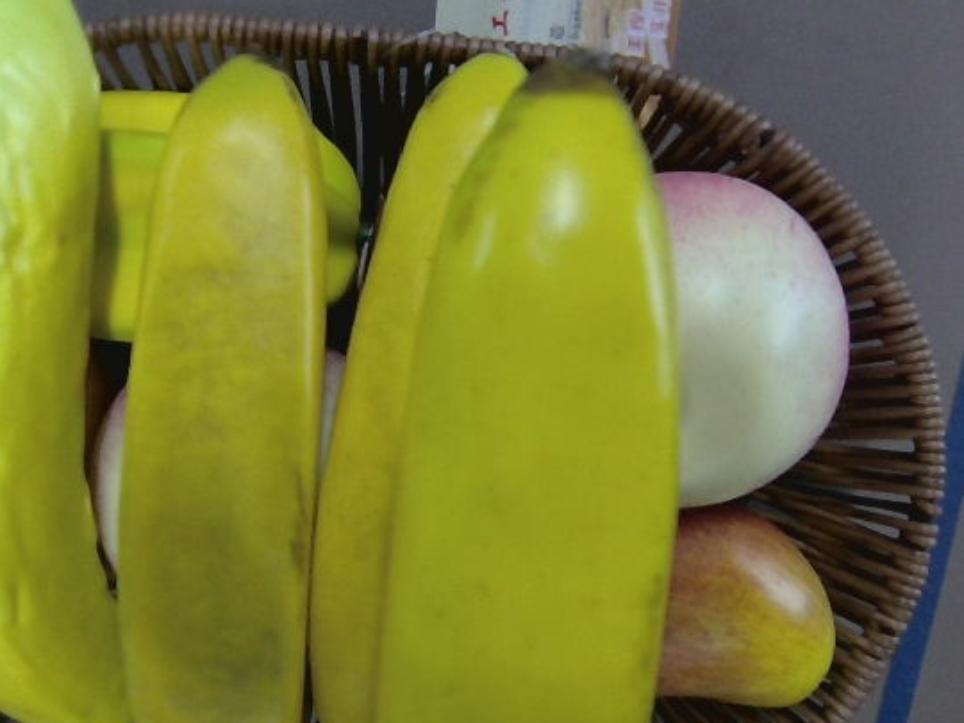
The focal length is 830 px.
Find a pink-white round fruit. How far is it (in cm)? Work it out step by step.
Location: (761, 309)
Edges: (748, 182), (769, 478)
Apparent span = √((769 - 748)² + (478 - 182)²) = 297 px
True span ≈ 6.9 cm
Distance from the camera = focal length × true span / apparent span = 830 × 6.9 / 297 = 19.3 cm
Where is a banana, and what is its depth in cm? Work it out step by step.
Location: (536, 509)
Edges: (402, 449), (676, 473)
Apparent span = √((676 - 402)² + (473 - 449)²) = 275 px
True span ≈ 3.7 cm
Distance from the camera = focal length × true span / apparent span = 830 × 3.7 / 275 = 11.2 cm
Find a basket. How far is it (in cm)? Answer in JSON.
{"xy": [857, 502], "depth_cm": 23.5}
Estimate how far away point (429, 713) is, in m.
0.118
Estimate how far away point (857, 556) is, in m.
0.234
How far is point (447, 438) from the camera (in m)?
0.111
